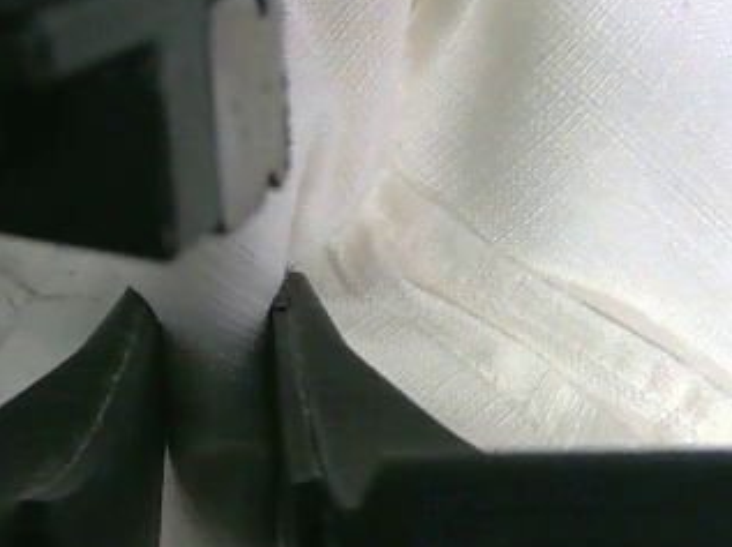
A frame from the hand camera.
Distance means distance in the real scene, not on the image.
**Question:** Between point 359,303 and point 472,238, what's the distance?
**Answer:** 0.022m

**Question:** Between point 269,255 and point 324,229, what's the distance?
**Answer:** 0.023m

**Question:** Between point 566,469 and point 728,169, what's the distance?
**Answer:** 0.138m

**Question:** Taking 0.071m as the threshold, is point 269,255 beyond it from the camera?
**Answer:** yes

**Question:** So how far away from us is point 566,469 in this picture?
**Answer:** 0.035m

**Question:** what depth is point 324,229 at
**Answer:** 0.149m

